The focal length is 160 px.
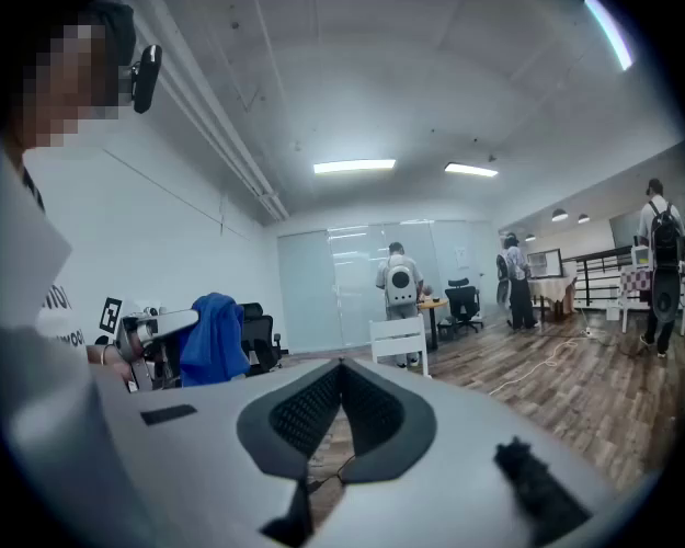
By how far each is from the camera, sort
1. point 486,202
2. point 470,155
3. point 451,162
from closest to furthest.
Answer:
point 451,162 → point 470,155 → point 486,202

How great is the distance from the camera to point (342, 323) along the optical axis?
3061mm

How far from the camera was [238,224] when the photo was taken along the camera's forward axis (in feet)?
7.44

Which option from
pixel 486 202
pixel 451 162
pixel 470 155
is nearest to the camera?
pixel 451 162

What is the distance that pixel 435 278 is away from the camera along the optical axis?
318.8cm

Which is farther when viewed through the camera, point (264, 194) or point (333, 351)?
point (333, 351)

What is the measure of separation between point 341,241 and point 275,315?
6.226 ft

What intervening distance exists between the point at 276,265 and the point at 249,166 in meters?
1.86

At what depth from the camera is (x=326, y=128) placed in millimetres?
2130

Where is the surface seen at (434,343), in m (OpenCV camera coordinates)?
(1.438, 1.082, 2.263)

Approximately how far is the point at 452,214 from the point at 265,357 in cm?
443.6

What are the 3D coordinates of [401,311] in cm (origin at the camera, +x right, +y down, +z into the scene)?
(67.4, 43.0, 179.2)

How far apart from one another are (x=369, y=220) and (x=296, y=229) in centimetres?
149.3

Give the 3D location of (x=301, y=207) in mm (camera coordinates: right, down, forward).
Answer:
(-840, -1377, 3262)

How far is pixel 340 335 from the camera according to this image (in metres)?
3.04

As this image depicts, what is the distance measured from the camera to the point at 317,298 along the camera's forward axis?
3.10m

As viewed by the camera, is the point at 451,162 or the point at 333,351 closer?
the point at 451,162

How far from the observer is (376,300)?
10.220 feet

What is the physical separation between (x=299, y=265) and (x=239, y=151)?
211.7 centimetres

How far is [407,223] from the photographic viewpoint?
328.4 cm

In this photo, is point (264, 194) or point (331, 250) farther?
point (331, 250)

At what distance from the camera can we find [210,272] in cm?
161.5

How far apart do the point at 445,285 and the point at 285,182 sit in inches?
152.06
